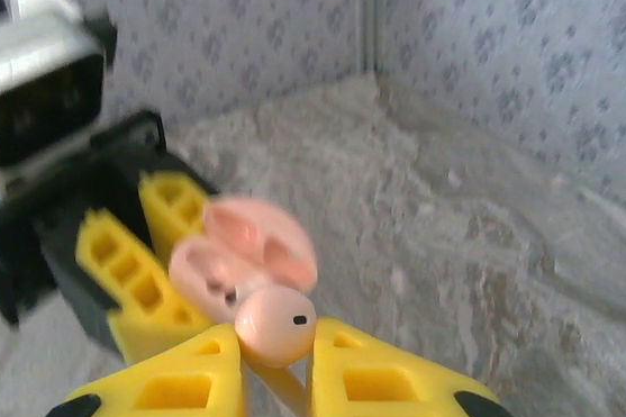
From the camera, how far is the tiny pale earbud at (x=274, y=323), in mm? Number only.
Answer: 82
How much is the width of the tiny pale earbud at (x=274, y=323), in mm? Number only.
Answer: 16
